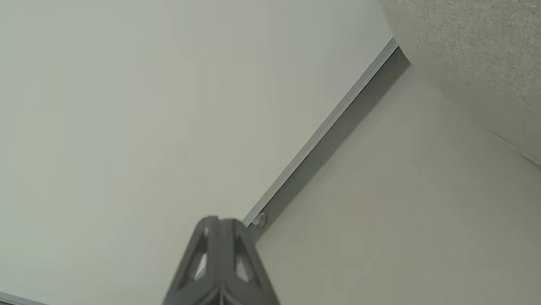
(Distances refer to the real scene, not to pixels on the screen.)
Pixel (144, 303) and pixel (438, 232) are 25.3 inches apart.
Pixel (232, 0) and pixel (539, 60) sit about 18.3 inches from each other.
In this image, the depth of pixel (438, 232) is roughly 22.7 inches.
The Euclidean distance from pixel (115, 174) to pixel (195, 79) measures 9.0 inches.
